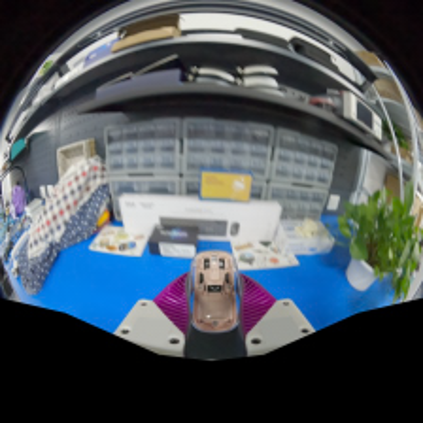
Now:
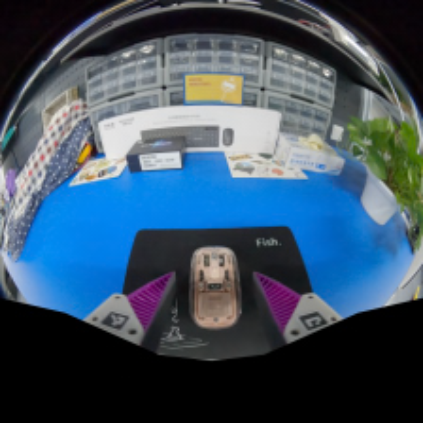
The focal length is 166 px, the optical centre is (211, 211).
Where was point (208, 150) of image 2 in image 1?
[217, 239]
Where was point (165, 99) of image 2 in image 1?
[181, 187]
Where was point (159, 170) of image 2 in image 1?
[176, 258]
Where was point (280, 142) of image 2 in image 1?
[278, 232]
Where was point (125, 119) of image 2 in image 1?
[145, 203]
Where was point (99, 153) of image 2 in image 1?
[116, 221]
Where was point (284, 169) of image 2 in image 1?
[280, 256]
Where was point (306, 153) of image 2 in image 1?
[300, 242]
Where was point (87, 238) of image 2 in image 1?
[118, 310]
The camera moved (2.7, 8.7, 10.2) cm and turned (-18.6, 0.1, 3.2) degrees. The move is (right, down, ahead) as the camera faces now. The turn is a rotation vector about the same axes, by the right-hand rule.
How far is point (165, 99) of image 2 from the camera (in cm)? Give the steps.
Match in image 1: (181, 187)
Lens distortion: too large to triangulate
Depth ~ 39.1 cm
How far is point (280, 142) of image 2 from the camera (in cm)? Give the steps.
Match in image 1: (278, 232)
Lens distortion: too large to triangulate
Depth ~ 42.7 cm
